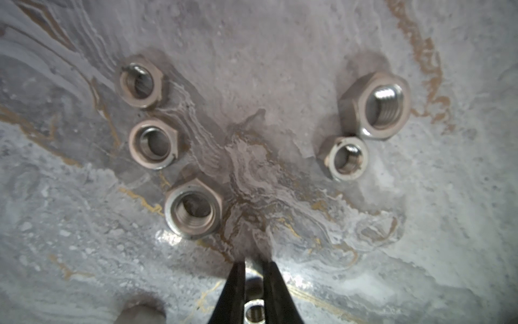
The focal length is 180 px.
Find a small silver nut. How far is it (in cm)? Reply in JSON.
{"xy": [153, 137], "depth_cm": 7.7}
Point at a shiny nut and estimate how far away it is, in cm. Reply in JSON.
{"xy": [139, 83], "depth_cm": 7.3}
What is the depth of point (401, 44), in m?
0.079
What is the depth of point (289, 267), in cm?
9.7
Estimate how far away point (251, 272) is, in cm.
9.6
